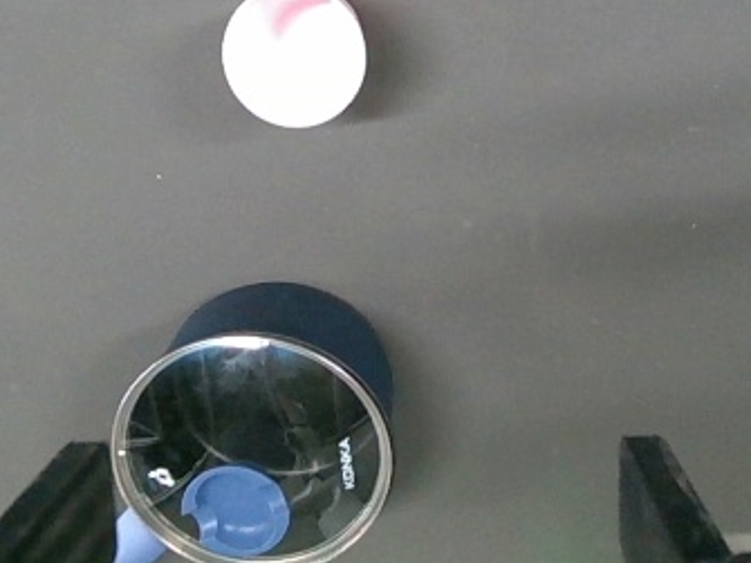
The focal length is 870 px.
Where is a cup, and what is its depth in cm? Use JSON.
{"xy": [294, 54], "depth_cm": 46.8}
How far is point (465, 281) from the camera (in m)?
0.581
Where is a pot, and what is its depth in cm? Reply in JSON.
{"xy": [254, 454], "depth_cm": 51.1}
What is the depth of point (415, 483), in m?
0.627
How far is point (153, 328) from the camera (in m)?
0.595
